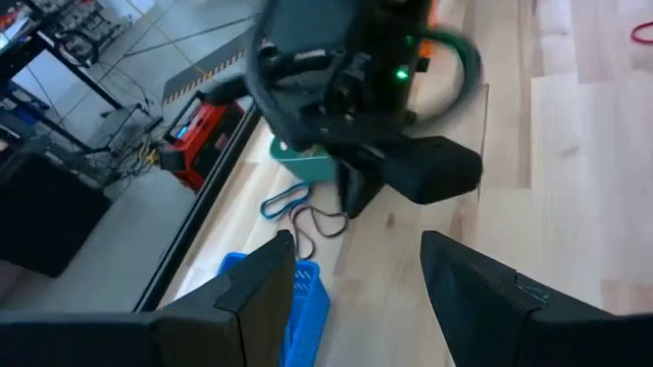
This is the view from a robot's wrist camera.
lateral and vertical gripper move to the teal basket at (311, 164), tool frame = left 0.031 metres; down 0.050 metres
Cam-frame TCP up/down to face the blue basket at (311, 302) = down
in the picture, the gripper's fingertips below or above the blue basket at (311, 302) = above
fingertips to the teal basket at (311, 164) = 0.273 metres
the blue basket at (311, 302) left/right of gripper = left
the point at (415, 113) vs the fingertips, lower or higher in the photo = higher
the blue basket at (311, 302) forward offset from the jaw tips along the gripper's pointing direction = 0.131 metres
